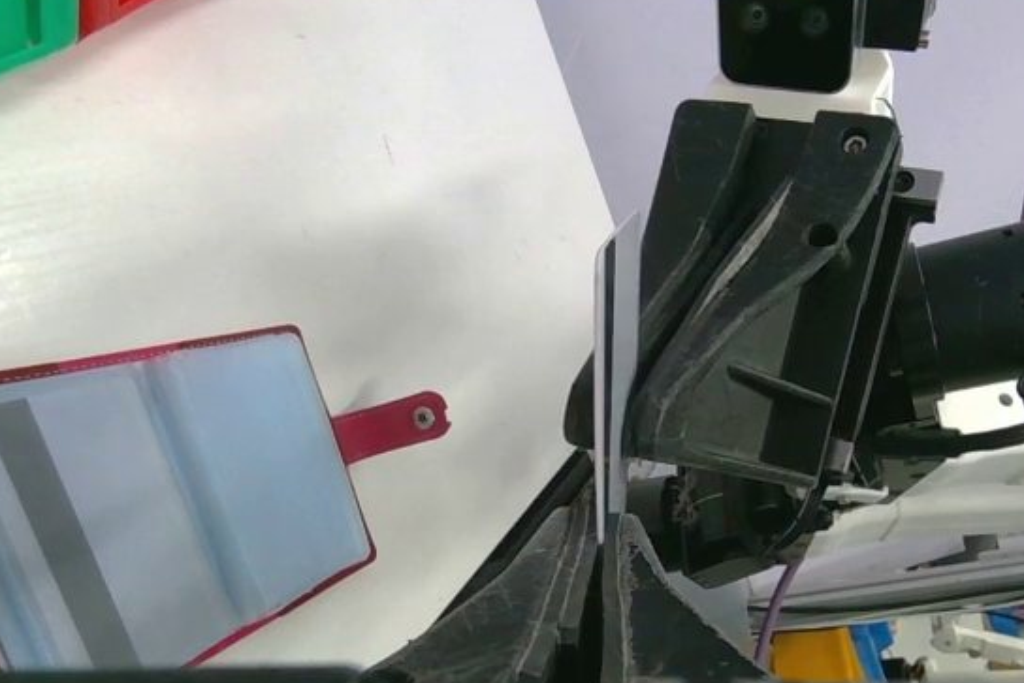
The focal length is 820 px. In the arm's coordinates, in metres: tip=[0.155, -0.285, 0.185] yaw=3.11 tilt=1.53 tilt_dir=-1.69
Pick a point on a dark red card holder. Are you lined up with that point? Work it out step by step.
Dark red card holder: at (100, 503)
Spot straight below the gripper: (31, 648)
Gap right in the image ≈ 0.002 m
Gap up in the image ≈ 0.044 m
Image right, in the arm's axes = (cos(yaw), sin(yaw)) = (cos(3.11), sin(3.11)) = (-1.000, 0.032)
Image up, in the arm's axes = (-sin(yaw), cos(yaw)) = (-0.032, -1.000)
Move = gap right × image right + gap up × image up = 0.002 × (-1.000, 0.032) + 0.044 × (-0.032, -1.000) = (-0.003, -0.044) m
Target = tip + move = (0.155, -0.285) + (-0.003, -0.044) = (0.152, -0.329) m
Distance to move = √((-0.003)² + (-0.044)²) = 0.044 m
Lined up (within 0.02 m)? 0.044 ≥ 0.02, so no
